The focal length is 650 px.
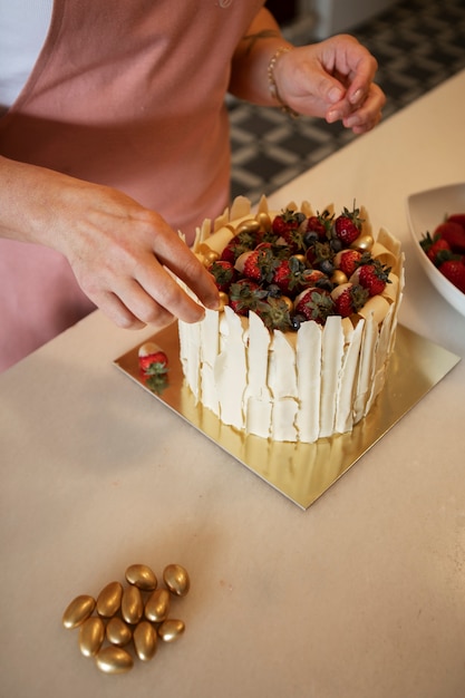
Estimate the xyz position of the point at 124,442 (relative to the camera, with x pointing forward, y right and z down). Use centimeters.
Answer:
(82, -14, 12)

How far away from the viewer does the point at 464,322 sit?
0.99m

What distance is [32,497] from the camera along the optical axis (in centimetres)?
76

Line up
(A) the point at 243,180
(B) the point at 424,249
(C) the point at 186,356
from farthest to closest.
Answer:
(A) the point at 243,180 > (B) the point at 424,249 > (C) the point at 186,356

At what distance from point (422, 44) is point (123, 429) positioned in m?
3.48

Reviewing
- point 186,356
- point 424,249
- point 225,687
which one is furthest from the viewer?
point 424,249

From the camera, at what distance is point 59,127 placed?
0.91 m

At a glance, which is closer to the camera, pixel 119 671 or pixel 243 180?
pixel 119 671

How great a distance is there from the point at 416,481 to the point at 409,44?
342 cm

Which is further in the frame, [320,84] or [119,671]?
[320,84]

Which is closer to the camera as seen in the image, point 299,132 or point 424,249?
point 424,249

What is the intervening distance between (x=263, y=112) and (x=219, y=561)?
272 centimetres

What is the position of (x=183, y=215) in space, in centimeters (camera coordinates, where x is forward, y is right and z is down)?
(115, -9, -24)

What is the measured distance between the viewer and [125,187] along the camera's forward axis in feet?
3.45

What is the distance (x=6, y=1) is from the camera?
781 millimetres

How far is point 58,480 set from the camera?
77 cm

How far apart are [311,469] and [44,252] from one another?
0.56 metres

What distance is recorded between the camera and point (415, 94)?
10.4 feet

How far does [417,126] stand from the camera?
1.40 metres

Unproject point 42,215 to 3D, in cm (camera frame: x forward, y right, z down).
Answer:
(67, -20, -14)

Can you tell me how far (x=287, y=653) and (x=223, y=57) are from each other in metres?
0.85

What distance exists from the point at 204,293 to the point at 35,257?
1.53 ft

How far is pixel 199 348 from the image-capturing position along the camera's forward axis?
31.6 inches
